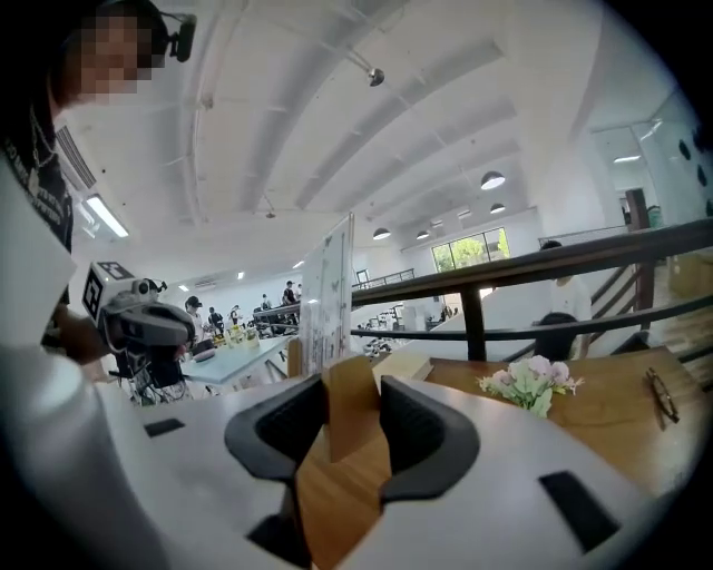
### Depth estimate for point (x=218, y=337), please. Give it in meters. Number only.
2.546

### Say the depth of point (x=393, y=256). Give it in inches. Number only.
240.3

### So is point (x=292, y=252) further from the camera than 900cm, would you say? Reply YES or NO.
NO

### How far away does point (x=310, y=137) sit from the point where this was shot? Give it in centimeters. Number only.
229.3

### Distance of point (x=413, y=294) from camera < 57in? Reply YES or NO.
YES

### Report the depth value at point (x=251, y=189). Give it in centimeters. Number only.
298.2

